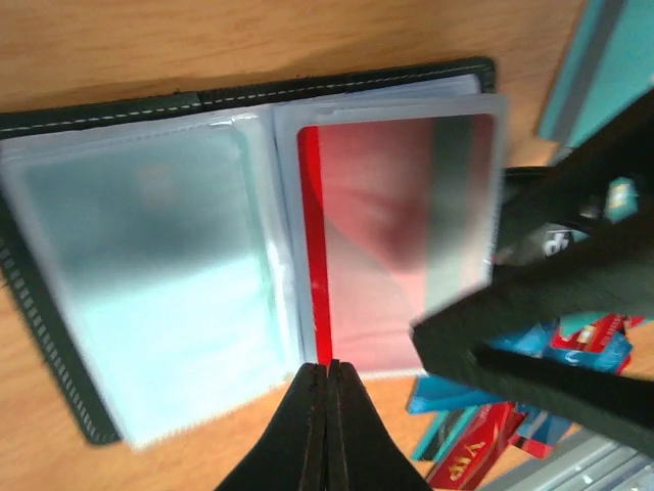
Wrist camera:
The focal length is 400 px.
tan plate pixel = Not in this picture
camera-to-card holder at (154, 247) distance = 11.0 centimetres
